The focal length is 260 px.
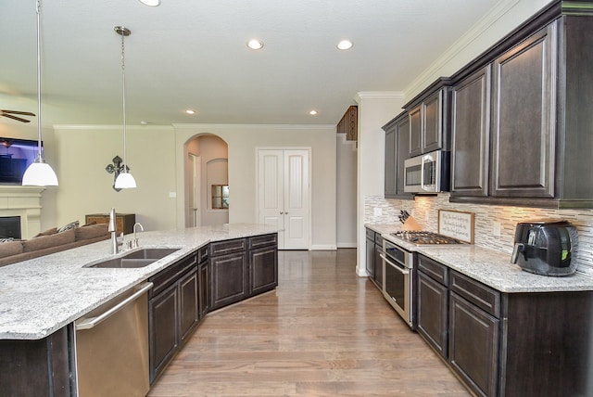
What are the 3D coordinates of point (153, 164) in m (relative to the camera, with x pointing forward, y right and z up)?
(6.11, -3.38, 0.80)

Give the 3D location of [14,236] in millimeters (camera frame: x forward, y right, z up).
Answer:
(5262, -5730, -762)

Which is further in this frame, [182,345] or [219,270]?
[219,270]

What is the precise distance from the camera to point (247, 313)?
294cm

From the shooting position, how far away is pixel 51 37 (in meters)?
2.53

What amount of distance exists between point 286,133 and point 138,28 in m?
3.81

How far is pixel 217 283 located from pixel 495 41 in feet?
11.7

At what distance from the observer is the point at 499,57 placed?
176 cm

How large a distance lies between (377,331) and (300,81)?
10.4 feet

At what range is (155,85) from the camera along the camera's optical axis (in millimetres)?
3711

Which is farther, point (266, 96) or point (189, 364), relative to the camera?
point (266, 96)

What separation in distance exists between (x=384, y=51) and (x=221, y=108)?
9.85 ft

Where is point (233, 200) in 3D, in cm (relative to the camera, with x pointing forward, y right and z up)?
(598, -146, -5)

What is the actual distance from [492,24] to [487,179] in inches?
57.9

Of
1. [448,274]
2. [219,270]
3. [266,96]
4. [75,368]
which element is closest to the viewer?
[75,368]

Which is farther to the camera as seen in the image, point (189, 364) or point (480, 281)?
point (189, 364)

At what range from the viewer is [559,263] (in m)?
1.51

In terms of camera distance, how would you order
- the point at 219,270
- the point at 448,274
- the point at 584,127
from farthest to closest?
the point at 219,270, the point at 448,274, the point at 584,127

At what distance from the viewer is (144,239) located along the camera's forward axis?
2.77 meters

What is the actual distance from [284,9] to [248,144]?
13.0 ft

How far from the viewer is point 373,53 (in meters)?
2.83

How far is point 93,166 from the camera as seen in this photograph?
19.8 ft

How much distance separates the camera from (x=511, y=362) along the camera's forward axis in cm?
146
